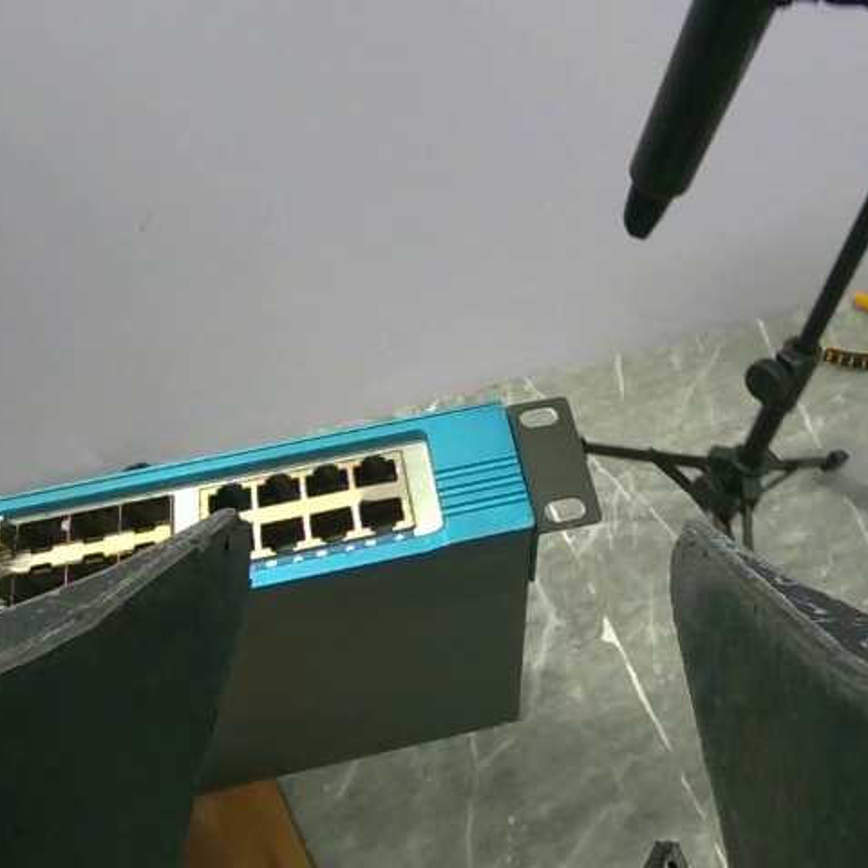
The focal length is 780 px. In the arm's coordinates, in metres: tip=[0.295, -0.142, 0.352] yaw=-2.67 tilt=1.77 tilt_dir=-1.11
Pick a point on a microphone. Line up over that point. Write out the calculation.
Microphone: at (686, 109)
Going straight down, the gripper lands: below the picture
Gap right in the picture ≈ 0.082 m
Gap up in the picture ≈ 0.222 m
Picture right, in the arm's axes = (cos(yaw), sin(yaw)) = (cos(-2.67), sin(-2.67)) = (-0.891, -0.454)
Picture up, in the arm's axes = (-sin(yaw), cos(yaw)) = (0.454, -0.891)
Move = gap right × picture right + gap up × picture up = 0.082 × (-0.891, -0.454) + 0.222 × (0.454, -0.891) = (0.028, -0.235) m
Target = tip + move = (0.295, -0.142) + (0.028, -0.235) = (0.323, -0.377) m
Distance to move = √(0.028² + (-0.235)²) = 0.237 m
Already lined up (within 0.02 m)? 0.237 ≥ 0.02, so no
